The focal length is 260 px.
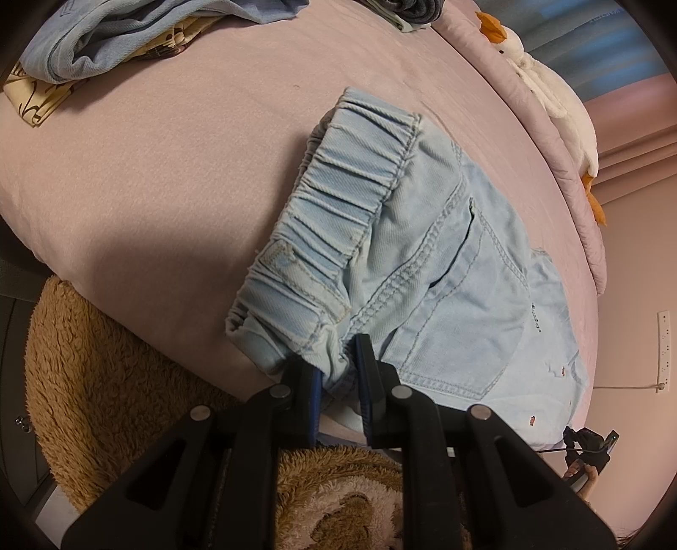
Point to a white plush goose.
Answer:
(550, 97)

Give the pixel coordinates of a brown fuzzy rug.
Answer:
(105,380)

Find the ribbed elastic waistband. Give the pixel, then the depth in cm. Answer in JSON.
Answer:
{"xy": [347, 203], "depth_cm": 9.2}

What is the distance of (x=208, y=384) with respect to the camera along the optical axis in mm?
88

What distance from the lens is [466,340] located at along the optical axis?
14.2 centimetres

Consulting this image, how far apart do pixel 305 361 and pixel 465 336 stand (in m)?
0.102

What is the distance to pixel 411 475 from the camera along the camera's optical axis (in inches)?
1.75

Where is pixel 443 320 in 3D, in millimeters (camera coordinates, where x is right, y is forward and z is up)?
(57, 135, -25)

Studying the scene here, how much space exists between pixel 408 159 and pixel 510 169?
283 mm

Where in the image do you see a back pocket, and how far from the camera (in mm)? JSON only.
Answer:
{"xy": [478, 305], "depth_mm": 145}

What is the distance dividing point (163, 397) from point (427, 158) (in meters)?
0.146

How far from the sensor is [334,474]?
0.493ft

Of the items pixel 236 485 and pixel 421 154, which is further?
pixel 421 154

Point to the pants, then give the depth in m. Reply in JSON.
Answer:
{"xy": [423, 253], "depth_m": 0.113}

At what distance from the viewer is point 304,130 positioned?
0.118m

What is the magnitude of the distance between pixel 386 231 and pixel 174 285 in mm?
82

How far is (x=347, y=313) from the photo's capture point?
0.340 ft

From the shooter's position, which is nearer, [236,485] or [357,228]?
[236,485]

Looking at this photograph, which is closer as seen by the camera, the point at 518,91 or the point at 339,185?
the point at 339,185

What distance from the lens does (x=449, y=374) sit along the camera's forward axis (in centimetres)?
13.8

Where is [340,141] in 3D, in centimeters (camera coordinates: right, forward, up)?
(0.0, 8.8, 5.0)

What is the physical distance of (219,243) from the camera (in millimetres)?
91
